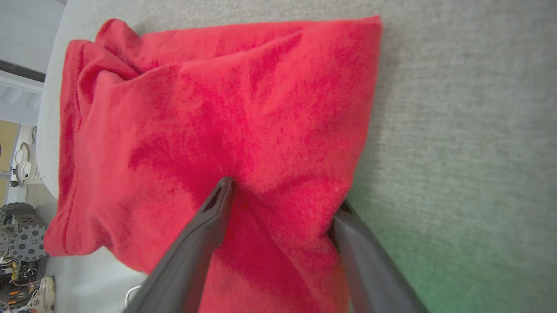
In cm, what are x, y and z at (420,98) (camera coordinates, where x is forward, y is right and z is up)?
(7.6, 5.2, 2.1)

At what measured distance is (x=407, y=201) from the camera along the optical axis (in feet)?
0.257

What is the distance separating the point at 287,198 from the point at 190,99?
6.6 centimetres

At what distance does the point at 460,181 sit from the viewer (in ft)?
0.231

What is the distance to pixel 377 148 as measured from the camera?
8.3cm

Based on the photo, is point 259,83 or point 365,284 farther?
point 259,83

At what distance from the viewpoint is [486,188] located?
0.067m

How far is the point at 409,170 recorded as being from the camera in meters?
0.078

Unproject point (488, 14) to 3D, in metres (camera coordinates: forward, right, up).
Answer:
(0.067, 0.071, 0.047)

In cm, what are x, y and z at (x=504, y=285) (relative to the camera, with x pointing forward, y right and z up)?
(6.5, 7.4, -4.2)

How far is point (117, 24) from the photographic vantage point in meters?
0.152

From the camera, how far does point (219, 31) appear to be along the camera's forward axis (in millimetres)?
112

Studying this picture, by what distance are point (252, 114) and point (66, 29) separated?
14.83 inches

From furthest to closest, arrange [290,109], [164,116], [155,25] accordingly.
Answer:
[155,25] → [164,116] → [290,109]

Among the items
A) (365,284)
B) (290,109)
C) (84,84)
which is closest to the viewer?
(365,284)

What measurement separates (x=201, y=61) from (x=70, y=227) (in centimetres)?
15.7

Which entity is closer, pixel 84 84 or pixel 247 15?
pixel 247 15

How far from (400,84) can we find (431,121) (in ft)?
0.057

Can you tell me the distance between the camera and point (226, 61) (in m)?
0.096

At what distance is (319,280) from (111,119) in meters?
0.127

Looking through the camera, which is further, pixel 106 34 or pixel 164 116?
pixel 106 34

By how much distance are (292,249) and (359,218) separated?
0.031 metres

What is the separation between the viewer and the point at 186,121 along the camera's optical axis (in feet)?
0.335
